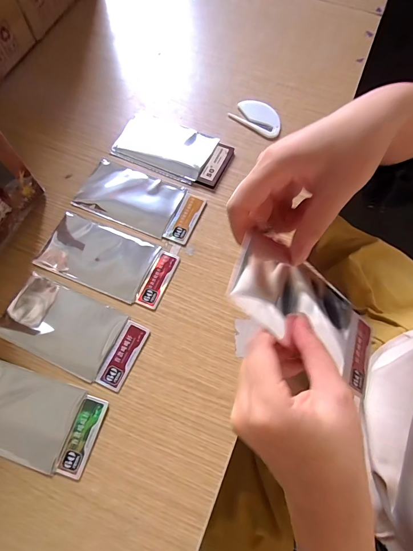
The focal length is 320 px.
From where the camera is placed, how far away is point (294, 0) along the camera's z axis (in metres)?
0.537

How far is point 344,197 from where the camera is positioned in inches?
8.65

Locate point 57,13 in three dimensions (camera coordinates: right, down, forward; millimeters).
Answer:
(-228, -402, 494)

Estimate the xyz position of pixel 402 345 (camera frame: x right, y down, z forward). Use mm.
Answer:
(230, 82, 378)

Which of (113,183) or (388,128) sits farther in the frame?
(113,183)

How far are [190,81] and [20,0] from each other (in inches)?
9.78

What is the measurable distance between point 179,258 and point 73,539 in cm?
26.6

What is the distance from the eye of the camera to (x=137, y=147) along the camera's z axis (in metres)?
0.433

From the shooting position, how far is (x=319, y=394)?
19.7 cm

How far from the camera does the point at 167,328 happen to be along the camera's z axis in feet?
1.083

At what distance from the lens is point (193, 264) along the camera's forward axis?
14.03 inches

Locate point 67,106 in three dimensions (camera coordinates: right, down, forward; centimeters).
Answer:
(-19.2, -23.3, 44.5)

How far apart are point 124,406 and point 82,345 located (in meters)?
0.074

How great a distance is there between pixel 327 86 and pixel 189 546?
0.566 meters

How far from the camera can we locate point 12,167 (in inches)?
13.11

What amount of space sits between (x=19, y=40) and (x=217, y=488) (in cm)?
61.1

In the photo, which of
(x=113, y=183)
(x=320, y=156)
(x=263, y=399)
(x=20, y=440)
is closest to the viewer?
(x=263, y=399)

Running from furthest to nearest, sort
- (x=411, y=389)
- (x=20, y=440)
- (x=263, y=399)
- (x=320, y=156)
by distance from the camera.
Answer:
1. (x=411, y=389)
2. (x=20, y=440)
3. (x=320, y=156)
4. (x=263, y=399)

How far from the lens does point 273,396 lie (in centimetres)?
17.9

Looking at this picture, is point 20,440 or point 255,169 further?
point 20,440

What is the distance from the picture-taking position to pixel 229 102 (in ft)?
1.469

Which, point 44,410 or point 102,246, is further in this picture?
point 102,246

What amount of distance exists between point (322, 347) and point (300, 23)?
0.547 meters
